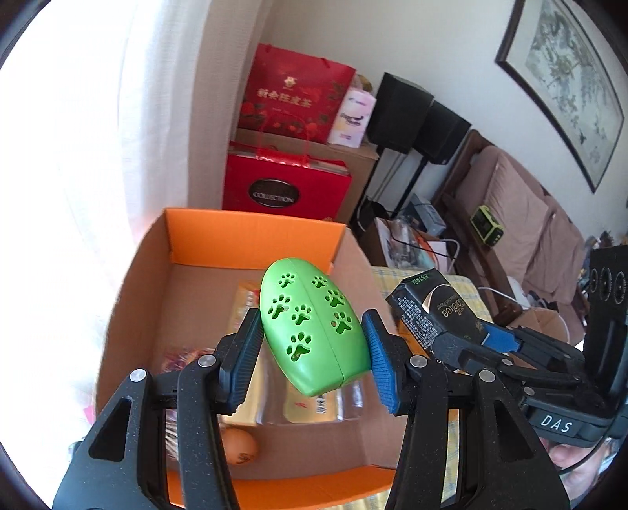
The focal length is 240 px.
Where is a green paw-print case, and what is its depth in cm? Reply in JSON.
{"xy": [313, 330], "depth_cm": 9.8}
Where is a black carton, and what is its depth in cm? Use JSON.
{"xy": [426, 301], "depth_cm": 14.3}
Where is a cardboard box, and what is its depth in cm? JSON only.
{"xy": [175, 300], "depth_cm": 27.3}
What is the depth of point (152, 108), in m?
0.146
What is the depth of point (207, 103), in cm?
24.0
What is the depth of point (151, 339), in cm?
22.2
